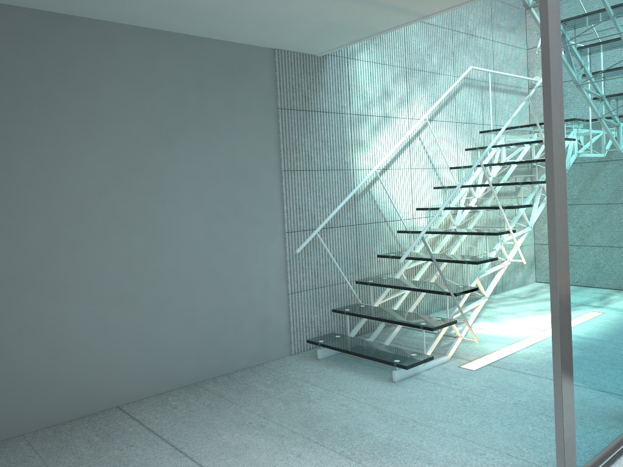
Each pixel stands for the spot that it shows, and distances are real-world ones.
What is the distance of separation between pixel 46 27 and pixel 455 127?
3333 millimetres

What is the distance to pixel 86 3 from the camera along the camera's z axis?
2540 millimetres

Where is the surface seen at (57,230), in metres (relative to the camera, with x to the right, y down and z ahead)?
(-1.24, 0.08, 2.63)

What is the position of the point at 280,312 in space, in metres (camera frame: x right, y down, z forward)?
(-0.20, 0.63, 3.51)

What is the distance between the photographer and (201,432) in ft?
8.00

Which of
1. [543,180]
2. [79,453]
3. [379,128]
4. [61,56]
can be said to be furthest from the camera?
[379,128]

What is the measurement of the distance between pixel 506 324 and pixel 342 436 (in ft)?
7.10

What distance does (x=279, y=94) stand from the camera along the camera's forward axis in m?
3.49

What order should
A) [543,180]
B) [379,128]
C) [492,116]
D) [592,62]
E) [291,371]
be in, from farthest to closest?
[492,116] → [379,128] → [543,180] → [291,371] → [592,62]

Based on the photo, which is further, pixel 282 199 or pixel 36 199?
pixel 282 199

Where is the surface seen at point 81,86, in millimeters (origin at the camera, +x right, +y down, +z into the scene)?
(-1155, -646, 2704)

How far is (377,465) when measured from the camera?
206cm

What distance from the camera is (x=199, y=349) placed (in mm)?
3122

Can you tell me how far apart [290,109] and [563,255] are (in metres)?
2.20

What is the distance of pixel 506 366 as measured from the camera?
3.10 meters

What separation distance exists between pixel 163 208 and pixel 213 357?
0.93m

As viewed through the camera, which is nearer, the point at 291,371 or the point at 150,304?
the point at 150,304

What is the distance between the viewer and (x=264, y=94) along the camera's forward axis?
3.43 metres

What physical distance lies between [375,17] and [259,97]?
0.88 metres

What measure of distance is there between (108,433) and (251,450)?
0.73 m

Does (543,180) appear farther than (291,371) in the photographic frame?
Yes

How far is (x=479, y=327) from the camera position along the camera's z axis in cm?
399

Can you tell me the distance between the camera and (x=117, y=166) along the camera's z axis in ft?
9.25
